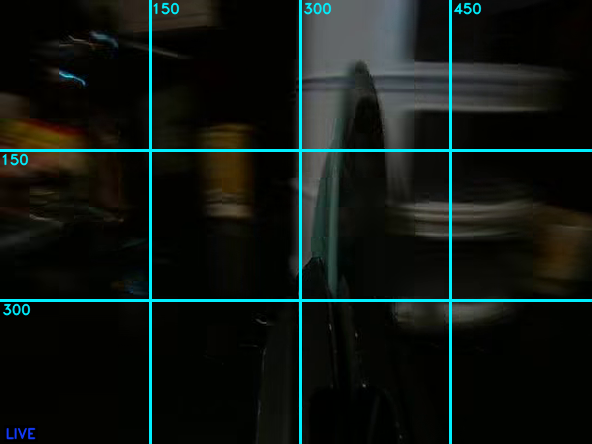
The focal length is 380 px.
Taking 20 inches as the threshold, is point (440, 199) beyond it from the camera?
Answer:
no
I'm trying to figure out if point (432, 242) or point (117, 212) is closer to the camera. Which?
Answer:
point (432, 242)
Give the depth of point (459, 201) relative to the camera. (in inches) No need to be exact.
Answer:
12
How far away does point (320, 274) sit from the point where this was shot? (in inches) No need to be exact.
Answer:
4
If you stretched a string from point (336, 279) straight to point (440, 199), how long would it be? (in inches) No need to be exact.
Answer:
9
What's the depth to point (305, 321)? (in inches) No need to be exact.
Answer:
3
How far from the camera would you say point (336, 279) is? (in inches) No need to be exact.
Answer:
4
